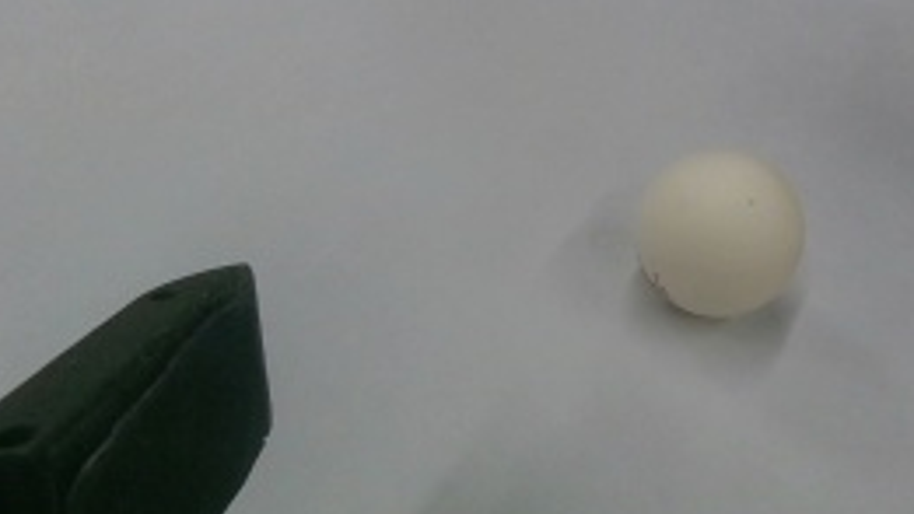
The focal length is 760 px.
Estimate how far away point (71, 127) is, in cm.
20.9
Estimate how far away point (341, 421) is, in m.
0.15
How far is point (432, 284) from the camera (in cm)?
18.4
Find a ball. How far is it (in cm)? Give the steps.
Location: (719, 232)
Endpoints: (635, 236), (803, 236)
Apparent size = 803 - 635 = 168 px
Real size ~ 3.7 cm
Depth = focal length * real size / apparent size = 760 * 3.7 / 168 = 16.7 cm
